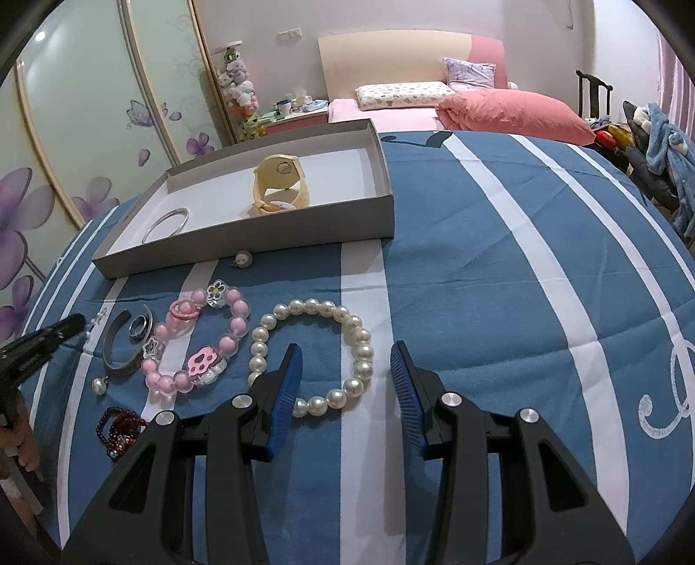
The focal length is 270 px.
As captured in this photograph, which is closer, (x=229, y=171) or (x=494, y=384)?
(x=494, y=384)

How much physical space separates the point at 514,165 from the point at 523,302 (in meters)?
0.20

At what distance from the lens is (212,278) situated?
0.623ft

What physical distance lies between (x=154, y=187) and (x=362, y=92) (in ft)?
5.50

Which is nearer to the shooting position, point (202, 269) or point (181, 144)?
point (202, 269)

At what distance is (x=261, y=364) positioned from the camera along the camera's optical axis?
5.23 inches

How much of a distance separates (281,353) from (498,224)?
0.18 meters

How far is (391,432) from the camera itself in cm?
10.6

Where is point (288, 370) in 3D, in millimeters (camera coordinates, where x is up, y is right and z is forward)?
(-35, -24, 102)

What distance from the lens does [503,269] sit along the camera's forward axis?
155mm

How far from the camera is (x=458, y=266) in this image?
162 mm

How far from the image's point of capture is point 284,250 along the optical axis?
0.644ft

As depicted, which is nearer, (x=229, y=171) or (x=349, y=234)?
(x=349, y=234)

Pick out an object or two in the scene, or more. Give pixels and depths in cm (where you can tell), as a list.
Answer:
- pearl bracelet (311, 354)
- loose pearl stud (100, 385)
- yellow watch (280, 184): 24.7 cm

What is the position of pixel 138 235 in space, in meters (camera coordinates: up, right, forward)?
(0.062, -0.278, 0.273)

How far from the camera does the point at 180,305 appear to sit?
6.42 inches

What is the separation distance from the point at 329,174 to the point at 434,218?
13.0 cm

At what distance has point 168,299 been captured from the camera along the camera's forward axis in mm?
183
